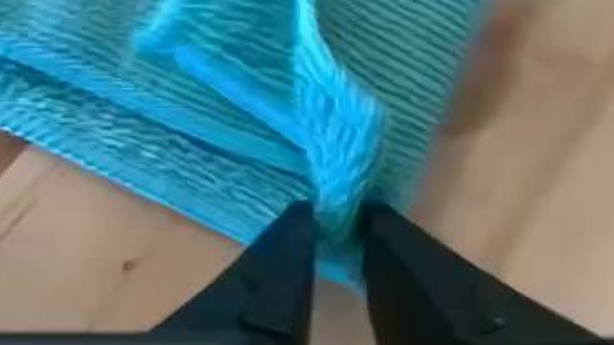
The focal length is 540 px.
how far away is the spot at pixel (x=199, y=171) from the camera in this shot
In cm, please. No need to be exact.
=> 11cm
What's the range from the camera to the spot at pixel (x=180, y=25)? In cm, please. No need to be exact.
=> 11cm
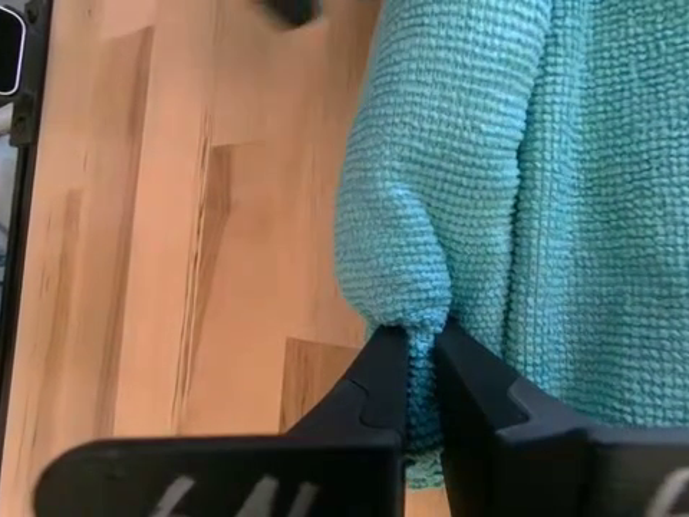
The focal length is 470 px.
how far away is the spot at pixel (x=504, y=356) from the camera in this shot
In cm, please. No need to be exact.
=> 10cm
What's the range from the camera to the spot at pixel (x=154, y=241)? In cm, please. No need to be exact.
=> 18cm
